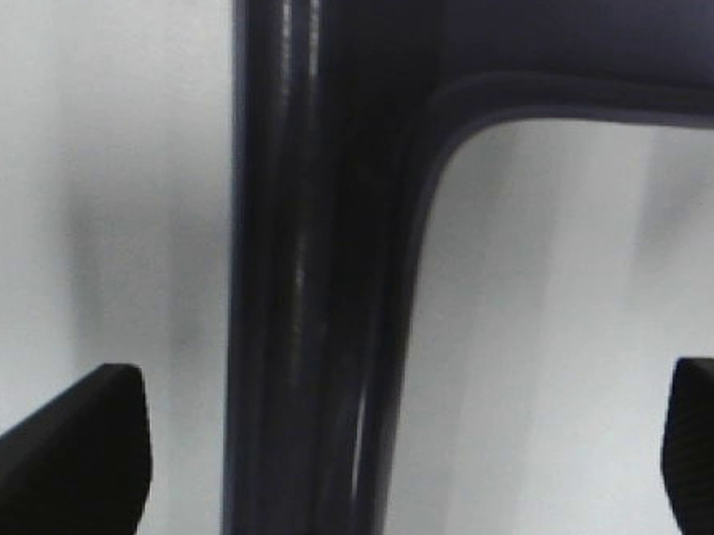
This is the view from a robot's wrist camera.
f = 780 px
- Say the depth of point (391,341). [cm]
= 15.3
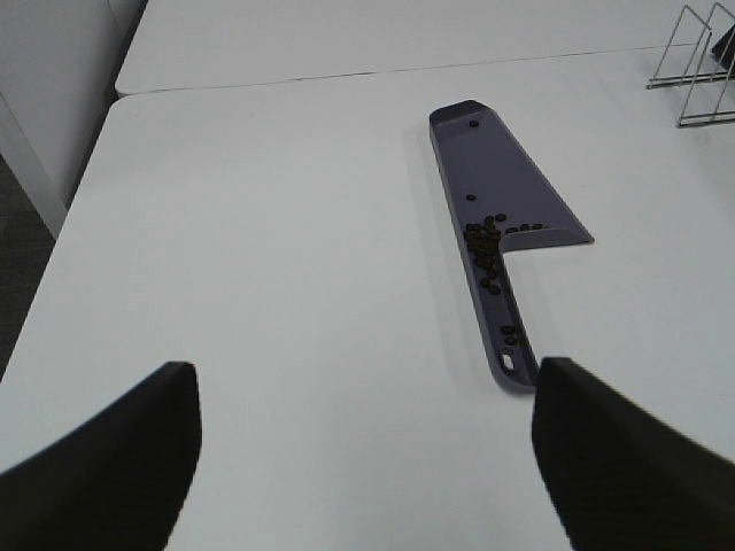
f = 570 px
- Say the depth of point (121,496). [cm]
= 8.4
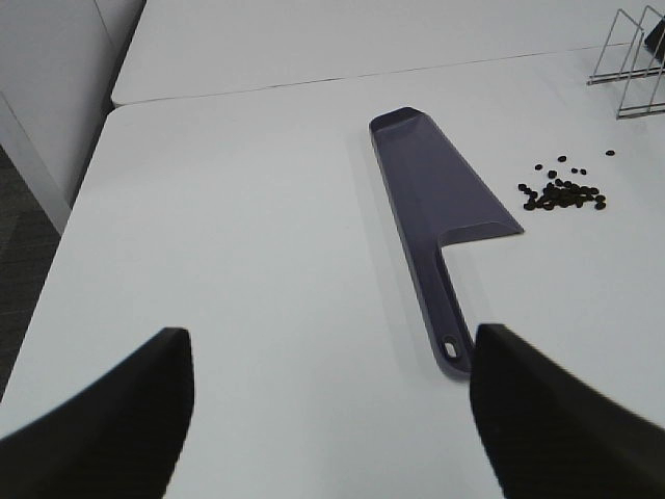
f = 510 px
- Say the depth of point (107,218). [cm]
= 51.9
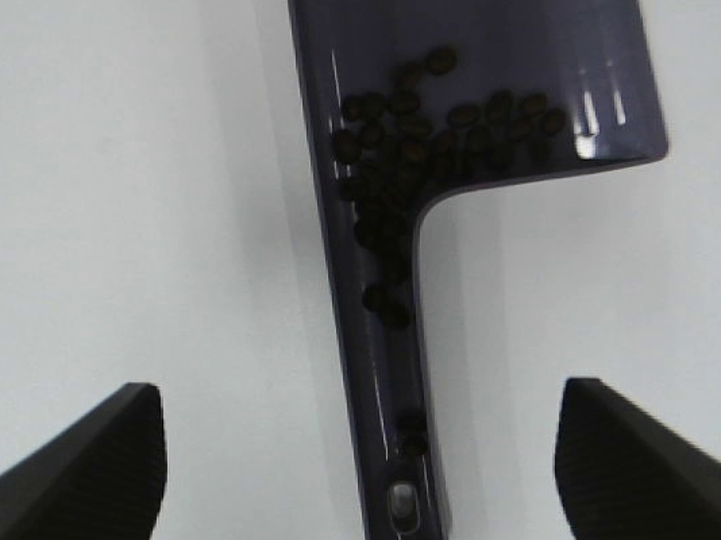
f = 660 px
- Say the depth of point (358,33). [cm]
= 20.9
